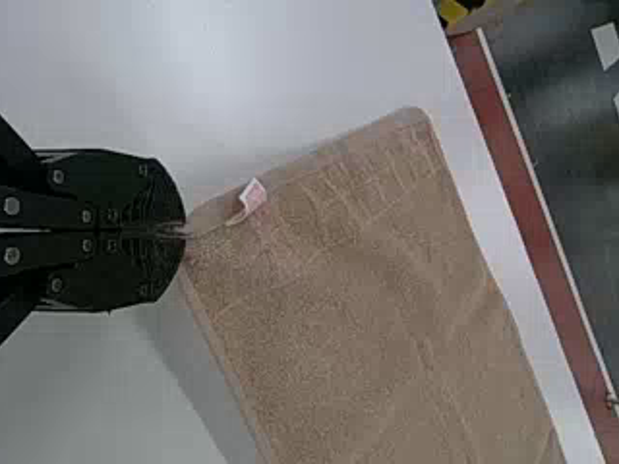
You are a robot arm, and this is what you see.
Input: Let me know the depth of point column 22, row 97. Roughly is fine. Spell it out.
Output: twenty-four centimetres
Input: Tell me if point column 372, row 47 is farther away than point column 271, row 84. True or false?
Output: true
Input: how far point column 544, row 240 from point column 463, row 180
Roughly is fine. Spell it out.
Output: two hundred sixty-eight centimetres
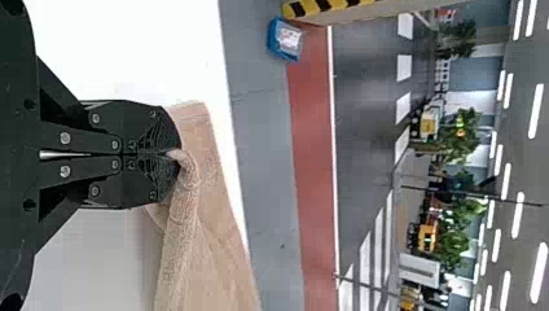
Input: Let me know the depth of point column 370, row 17. Roughly is fine. Spell it out.
Output: two hundred thirty-four centimetres
Input: Tell me if point column 323, row 249 is farther away than point column 167, row 100. True or false?
Output: true
Input: how far point column 409, row 292 from point column 167, row 100
Roughly is fine. Spell it out.
Output: nine hundred three centimetres
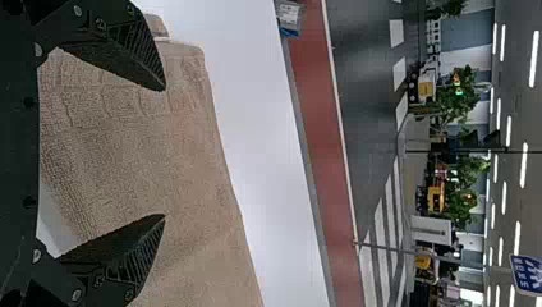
Input: Let me know the depth of point column 294, row 22. Roughly is fine. Spell it out.
Output: one hundred ninety-three centimetres
Input: Tell me if point column 490, row 62 is farther away than point column 372, row 207. True or false?
Output: true
Input: how far point column 357, row 70 from point column 330, row 234
Roughly is fine. Spell it out.
Output: two hundred nineteen centimetres
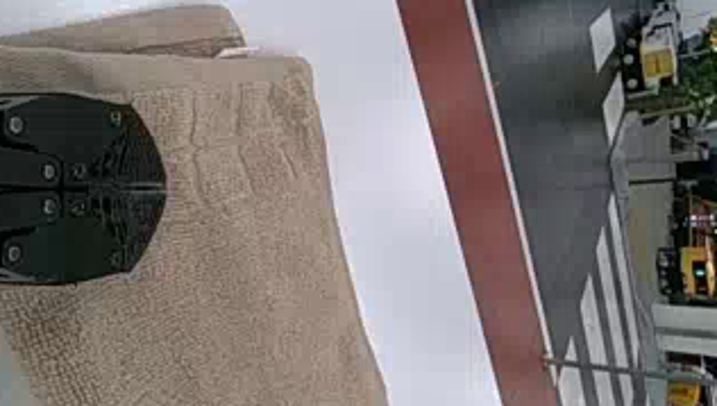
Input: Let me know the depth of point column 550, row 26. Roughly is fine. Spell it out.
Output: four hundred twenty-nine centimetres
Input: Tell me if point column 695, row 252 is farther away than point column 287, row 205. True or false?
Output: true
Input: how far point column 568, row 175 from point column 443, row 162
Roughly is fine. Spell it out.
Output: two hundred forty-eight centimetres
